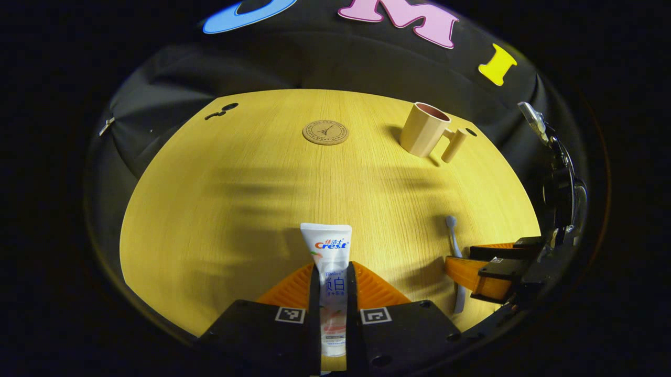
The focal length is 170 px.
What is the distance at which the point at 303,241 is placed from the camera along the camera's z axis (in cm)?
18.6

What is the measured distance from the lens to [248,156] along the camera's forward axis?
252 mm

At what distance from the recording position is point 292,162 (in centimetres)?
25.5

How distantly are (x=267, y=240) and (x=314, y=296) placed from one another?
4.64 inches

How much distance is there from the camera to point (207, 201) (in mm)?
194

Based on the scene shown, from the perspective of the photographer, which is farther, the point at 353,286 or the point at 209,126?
the point at 209,126

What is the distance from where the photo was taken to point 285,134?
29.6 centimetres

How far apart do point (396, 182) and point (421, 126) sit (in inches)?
5.09

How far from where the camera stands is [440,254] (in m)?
0.187

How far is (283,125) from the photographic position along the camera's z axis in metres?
0.313

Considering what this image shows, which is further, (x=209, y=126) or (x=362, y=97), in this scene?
(x=362, y=97)

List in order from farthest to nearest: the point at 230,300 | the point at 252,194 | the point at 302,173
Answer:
the point at 302,173, the point at 252,194, the point at 230,300

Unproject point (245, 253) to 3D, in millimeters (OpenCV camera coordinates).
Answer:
(-106, 81, 166)

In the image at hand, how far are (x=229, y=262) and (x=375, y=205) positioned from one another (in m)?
0.209

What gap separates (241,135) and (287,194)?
7.45 inches

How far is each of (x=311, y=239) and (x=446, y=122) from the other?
0.299 m

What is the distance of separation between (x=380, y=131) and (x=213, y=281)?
42.4cm

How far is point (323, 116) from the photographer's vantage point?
0.350m

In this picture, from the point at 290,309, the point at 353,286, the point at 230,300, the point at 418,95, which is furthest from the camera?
the point at 418,95

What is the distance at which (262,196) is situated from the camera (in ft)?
0.699

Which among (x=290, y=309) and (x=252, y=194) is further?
(x=252, y=194)

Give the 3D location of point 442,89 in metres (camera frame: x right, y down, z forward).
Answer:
(0.389, -0.423, 0.400)

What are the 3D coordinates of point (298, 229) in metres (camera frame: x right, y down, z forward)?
(-0.044, 0.051, 0.194)
